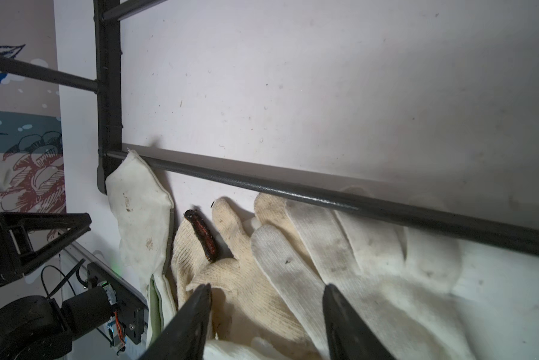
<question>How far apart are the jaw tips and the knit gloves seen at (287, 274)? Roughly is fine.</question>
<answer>0.07 m</answer>
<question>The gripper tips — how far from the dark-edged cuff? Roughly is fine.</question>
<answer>0.16 m</answer>
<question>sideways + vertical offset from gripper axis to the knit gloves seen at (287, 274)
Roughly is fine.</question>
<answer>right by 0.02 m, down by 0.05 m</answer>
